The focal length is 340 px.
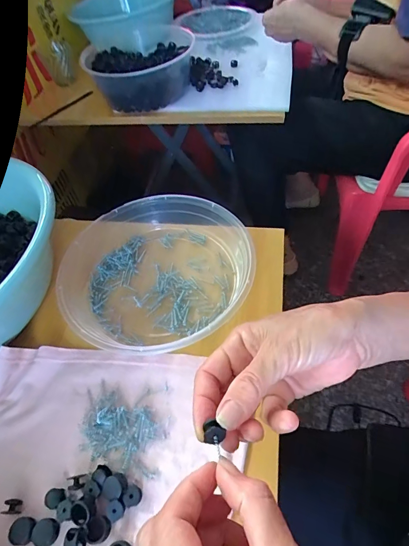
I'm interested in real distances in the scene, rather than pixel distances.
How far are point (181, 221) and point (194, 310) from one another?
0.129 meters

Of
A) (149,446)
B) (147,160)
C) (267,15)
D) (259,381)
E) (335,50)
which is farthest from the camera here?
(147,160)

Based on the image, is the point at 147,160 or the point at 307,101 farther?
the point at 147,160

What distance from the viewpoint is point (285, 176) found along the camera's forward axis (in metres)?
1.059

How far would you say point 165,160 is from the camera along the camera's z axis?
100.9 centimetres

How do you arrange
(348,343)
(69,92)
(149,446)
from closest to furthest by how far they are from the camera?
(348,343)
(149,446)
(69,92)

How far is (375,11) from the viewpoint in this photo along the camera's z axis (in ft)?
1.854

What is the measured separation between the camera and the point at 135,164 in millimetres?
1059

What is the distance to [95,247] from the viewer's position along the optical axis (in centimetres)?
40.0

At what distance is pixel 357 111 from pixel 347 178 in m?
0.146

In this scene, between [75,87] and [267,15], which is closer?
[267,15]

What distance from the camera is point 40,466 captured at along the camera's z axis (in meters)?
0.282

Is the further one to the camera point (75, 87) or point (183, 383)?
point (75, 87)

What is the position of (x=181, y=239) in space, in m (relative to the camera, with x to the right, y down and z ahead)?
(-0.029, -0.041, 0.417)

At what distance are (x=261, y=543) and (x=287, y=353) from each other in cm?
10.0

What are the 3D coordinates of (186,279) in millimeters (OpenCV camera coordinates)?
(-20, 7, 381)

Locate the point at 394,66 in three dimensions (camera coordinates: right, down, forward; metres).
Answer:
(0.318, -0.345, 0.564)

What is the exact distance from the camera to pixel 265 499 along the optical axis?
166 mm

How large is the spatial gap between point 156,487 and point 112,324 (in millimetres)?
156

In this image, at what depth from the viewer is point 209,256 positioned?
399mm

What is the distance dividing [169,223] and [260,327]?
0.760 feet

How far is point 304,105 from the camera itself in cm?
69.7

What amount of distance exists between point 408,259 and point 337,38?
681 mm
